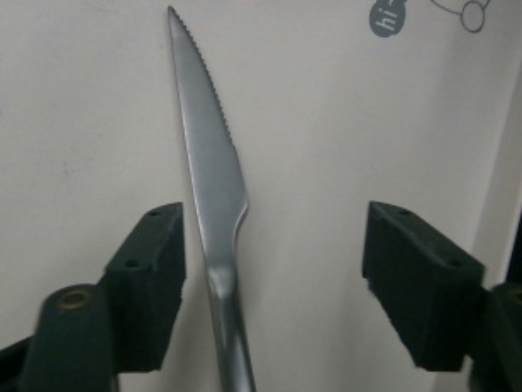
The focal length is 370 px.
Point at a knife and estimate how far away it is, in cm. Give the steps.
Position in the image: (217, 177)
Opposite edges: (197, 209), (247, 201)
Span in pixels = sqrt((247 - 197)^2 + (209 - 201)^2) = 51 px
True span ≈ 2.1 cm
Distance = focal length * true span / span in pixels = 370 * 2.1 / 51 = 15.2 cm
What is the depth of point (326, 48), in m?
0.178
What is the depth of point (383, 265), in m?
0.093
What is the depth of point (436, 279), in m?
0.072
